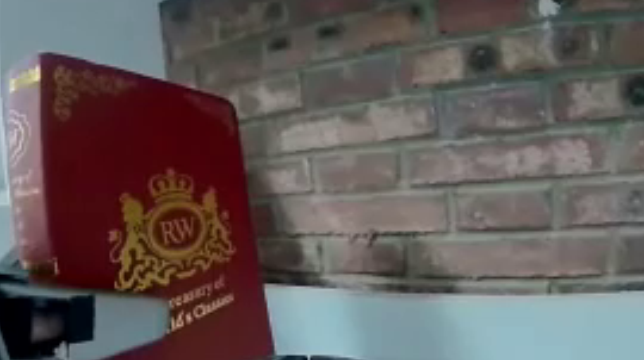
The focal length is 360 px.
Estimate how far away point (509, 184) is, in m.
0.39
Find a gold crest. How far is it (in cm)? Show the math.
Pixel: (175, 237)
Endpoints: (148, 181), (180, 276)
Size in pixels = √((180 − 148)² + (276 − 181)²) = 100 px
Physical size ≈ 6.4 cm
Depth = focal length × physical size ÷ size in pixels = 360 × 6.4 ÷ 100 = 23.0 cm
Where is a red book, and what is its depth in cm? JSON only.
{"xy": [127, 182], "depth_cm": 19.7}
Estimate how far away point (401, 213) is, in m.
0.45
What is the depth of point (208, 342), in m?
0.23
